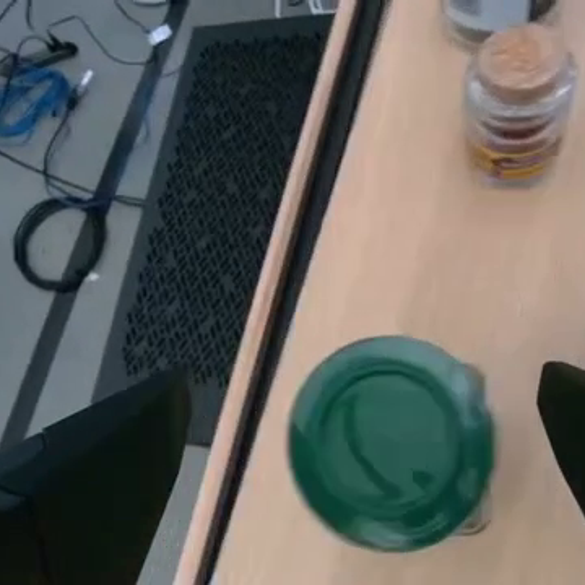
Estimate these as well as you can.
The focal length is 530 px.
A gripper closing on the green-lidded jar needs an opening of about 0.043 m.
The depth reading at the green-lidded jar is 0.109 m.
